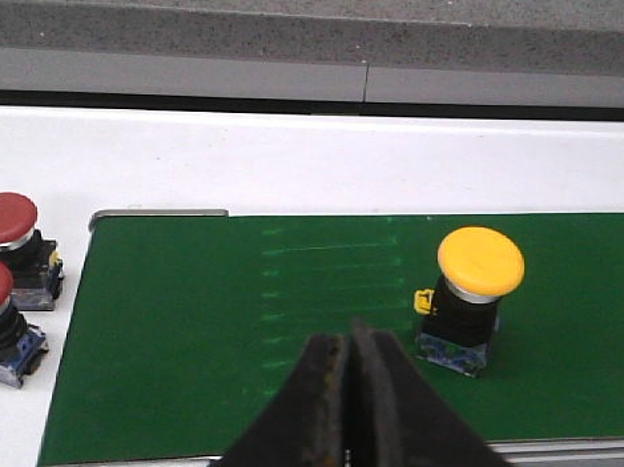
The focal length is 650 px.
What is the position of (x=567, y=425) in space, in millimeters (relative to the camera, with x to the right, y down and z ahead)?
(124, 93, 313)

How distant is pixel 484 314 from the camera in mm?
305

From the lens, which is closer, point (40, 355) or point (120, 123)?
point (40, 355)

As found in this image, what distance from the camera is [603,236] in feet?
1.303

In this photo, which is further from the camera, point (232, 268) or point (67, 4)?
point (67, 4)

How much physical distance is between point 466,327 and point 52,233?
30.4 cm

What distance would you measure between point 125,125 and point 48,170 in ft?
0.242

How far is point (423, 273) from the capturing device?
37.2 cm

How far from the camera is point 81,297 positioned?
35.2 cm

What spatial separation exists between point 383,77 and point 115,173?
0.765 ft

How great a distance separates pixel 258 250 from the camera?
0.378 meters

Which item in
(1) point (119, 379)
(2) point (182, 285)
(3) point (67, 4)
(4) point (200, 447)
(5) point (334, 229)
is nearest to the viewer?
(4) point (200, 447)

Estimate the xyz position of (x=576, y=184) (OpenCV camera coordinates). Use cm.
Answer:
(21.8, -4.1, 52.8)

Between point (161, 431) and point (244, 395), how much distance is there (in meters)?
0.040

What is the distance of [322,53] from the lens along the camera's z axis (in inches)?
20.76

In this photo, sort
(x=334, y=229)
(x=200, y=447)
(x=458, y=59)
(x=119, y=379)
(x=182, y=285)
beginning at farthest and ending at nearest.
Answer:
(x=458, y=59)
(x=334, y=229)
(x=182, y=285)
(x=119, y=379)
(x=200, y=447)

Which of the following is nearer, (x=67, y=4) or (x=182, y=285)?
(x=182, y=285)

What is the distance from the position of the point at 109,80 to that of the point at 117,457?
0.353 metres

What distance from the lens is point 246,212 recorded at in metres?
0.492

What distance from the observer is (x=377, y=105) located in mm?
580

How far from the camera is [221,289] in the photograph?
0.360m

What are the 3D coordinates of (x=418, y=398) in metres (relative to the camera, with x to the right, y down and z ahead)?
(0.015, 0.023, 0.090)

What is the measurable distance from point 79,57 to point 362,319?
13.30 inches
